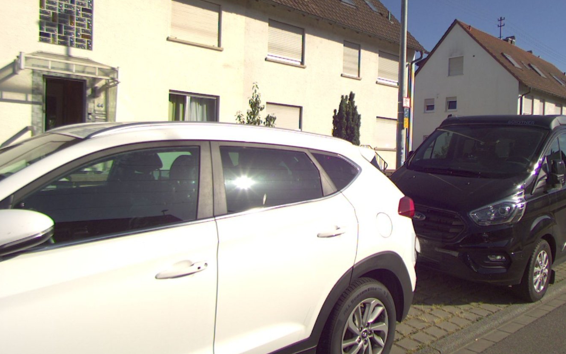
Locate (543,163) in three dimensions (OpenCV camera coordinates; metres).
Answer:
(2.87, -0.14, 4.50)

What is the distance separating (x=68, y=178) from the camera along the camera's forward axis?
184 centimetres

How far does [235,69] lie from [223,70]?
441 mm

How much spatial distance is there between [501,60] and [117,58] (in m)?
24.6

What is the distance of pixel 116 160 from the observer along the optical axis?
200cm

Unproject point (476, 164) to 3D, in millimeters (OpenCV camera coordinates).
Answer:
(2291, -143, 4875)

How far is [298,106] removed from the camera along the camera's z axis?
14.8 metres

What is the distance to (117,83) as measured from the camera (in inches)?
436

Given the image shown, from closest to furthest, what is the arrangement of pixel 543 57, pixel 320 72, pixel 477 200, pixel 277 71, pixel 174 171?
pixel 174 171 → pixel 477 200 → pixel 277 71 → pixel 320 72 → pixel 543 57

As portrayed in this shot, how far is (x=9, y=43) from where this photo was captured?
9638 mm

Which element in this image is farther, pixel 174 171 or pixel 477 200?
pixel 477 200

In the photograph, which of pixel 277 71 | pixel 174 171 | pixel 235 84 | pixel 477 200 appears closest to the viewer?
pixel 174 171

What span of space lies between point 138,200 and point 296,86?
1226 centimetres

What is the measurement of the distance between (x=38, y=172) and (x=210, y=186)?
75cm

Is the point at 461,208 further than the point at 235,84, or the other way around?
the point at 235,84

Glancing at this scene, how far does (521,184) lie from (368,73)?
43.1ft

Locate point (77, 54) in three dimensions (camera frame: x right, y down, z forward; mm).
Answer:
(-4988, -2869, 10454)

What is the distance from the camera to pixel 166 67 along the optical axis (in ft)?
38.8

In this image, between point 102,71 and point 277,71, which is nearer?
point 102,71

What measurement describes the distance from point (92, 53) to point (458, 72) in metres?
25.4

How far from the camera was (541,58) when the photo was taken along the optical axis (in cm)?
3512

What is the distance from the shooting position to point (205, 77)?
41.1ft

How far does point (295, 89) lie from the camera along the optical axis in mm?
14627
